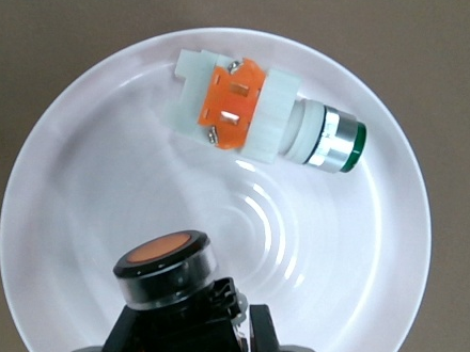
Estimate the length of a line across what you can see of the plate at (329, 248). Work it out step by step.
Real size: about 18.0 cm
Edge pixels: (4, 201), (426, 199)
Size in the image = sqrt((426 - 4)^2 + (201 - 199)^2) = 422 px
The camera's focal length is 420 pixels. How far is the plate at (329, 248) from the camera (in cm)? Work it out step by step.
Depth = focal length * real size / size in the image = 420 * 18.0 / 422 = 17.9 cm
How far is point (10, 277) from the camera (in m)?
0.172
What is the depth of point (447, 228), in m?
0.201
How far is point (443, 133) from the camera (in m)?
0.197
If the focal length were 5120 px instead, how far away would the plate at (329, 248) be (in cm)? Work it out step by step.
Depth = focal length * real size / size in the image = 5120 * 18.0 / 422 = 218.4 cm
